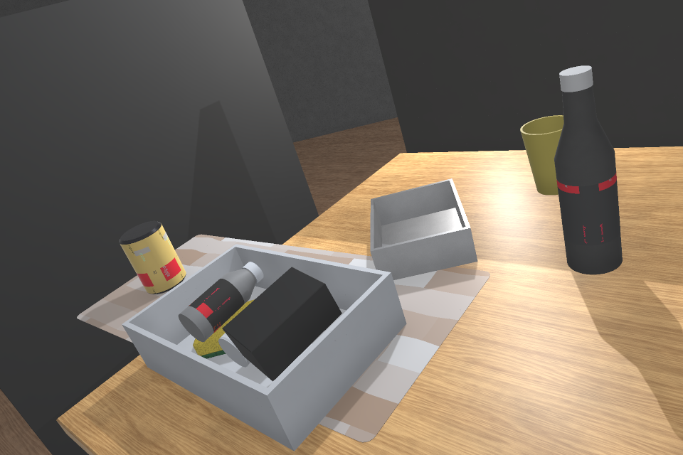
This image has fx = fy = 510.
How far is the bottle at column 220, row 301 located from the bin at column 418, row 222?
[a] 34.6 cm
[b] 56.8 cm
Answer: [a]
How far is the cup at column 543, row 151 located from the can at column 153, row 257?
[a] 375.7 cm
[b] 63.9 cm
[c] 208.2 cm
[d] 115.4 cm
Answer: [b]
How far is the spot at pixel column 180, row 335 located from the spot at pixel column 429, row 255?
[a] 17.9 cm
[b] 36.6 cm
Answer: [b]
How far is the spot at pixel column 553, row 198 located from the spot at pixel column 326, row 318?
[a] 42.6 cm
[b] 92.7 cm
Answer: [a]
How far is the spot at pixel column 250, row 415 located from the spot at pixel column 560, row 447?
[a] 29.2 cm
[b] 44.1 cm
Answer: [a]
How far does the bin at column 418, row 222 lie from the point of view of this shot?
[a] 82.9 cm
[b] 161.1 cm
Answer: [a]
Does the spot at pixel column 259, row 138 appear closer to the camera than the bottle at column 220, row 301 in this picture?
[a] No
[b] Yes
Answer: [a]
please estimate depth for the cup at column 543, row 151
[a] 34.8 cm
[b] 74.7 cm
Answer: [b]
